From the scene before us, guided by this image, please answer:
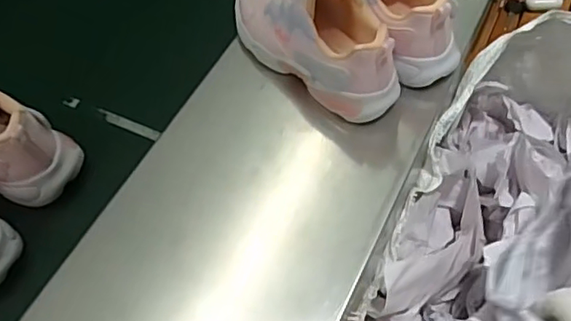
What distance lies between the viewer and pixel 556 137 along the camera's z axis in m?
0.637

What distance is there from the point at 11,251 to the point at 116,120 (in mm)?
165

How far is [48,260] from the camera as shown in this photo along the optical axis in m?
0.524

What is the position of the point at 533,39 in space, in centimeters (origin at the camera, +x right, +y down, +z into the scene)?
(27.3, -13.3, 60.1)

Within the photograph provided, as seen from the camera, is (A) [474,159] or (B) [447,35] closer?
(B) [447,35]

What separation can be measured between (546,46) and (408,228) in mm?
259

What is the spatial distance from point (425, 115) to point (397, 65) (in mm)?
66

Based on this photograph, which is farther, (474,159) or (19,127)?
(474,159)

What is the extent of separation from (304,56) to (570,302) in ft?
1.006

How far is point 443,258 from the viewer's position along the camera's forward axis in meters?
0.508

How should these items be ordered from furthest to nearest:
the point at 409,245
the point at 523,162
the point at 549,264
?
the point at 523,162
the point at 409,245
the point at 549,264

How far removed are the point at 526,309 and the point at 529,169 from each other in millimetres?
192

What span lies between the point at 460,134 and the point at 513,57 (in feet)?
0.355

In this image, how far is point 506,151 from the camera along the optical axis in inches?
22.24

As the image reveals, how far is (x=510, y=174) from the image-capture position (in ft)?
2.002

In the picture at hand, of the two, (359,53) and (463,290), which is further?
(463,290)

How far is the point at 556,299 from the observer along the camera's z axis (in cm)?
42.9

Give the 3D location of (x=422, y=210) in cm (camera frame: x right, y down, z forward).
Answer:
(13.1, 4.8, 53.6)

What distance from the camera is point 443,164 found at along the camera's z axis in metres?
0.543

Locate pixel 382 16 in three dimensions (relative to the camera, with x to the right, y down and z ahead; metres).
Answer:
(0.091, -0.134, 0.522)

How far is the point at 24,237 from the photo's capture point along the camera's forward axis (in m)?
0.547

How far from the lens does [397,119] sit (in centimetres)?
54.8

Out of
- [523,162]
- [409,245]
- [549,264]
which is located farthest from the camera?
[523,162]
